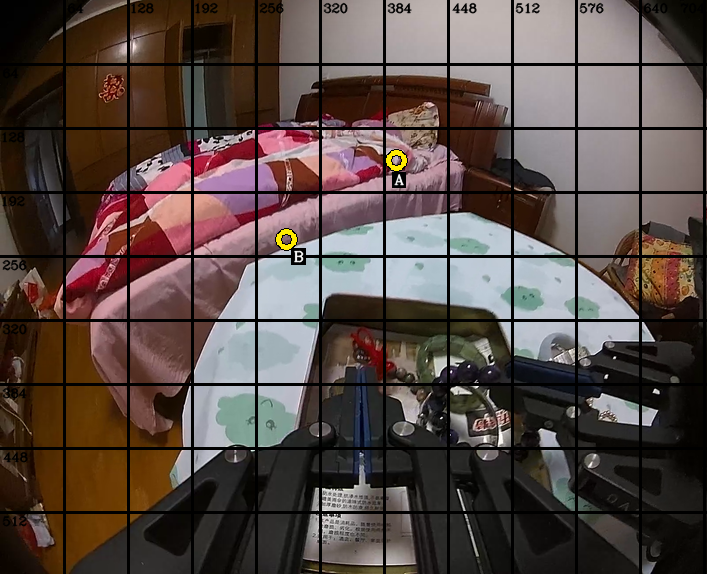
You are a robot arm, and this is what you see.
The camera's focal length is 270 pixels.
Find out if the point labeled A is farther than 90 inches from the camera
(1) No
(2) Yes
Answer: (1)
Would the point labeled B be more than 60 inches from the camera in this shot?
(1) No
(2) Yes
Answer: (1)
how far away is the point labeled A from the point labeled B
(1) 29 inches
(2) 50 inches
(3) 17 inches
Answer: (1)
